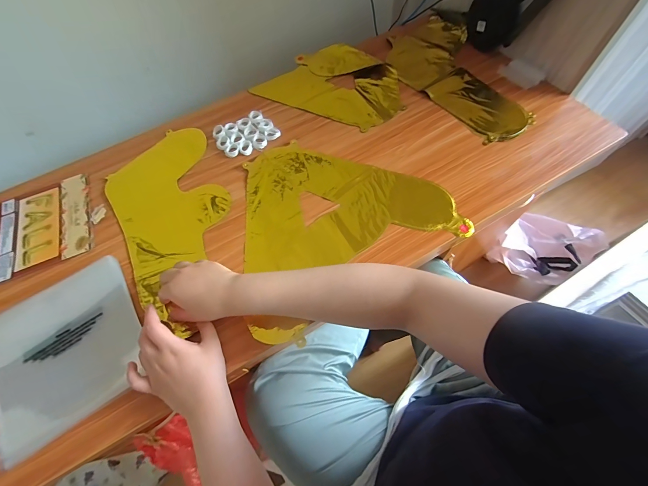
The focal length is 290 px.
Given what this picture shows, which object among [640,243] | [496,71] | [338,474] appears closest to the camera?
[338,474]

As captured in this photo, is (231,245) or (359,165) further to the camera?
(359,165)

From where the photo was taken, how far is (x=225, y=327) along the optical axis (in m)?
0.433

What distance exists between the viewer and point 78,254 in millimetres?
511

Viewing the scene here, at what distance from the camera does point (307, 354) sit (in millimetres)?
571

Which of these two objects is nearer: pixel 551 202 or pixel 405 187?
pixel 405 187

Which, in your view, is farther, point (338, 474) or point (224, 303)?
point (338, 474)

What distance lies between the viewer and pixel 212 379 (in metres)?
0.378

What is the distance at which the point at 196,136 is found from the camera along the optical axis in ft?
2.037

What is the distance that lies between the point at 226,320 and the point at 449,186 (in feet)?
1.501

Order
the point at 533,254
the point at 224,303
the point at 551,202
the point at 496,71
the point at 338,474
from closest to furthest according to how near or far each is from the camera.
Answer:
the point at 224,303, the point at 338,474, the point at 496,71, the point at 533,254, the point at 551,202

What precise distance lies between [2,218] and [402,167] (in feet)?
2.489

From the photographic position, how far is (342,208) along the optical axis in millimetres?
520

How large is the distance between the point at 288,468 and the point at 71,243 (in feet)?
1.785

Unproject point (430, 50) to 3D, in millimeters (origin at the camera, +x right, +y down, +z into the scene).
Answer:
(259, -469, 714)

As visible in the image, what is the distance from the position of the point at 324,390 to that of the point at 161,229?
1.372 feet

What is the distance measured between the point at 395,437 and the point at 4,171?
107.1cm

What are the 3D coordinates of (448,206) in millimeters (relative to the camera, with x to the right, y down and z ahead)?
(215, -63, 506)

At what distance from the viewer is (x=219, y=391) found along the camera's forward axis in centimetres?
37.7

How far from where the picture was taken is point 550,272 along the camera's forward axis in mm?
959

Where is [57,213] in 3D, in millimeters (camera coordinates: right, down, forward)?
(-502, -55, 552)

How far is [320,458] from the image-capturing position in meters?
0.487

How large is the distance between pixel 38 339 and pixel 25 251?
188mm
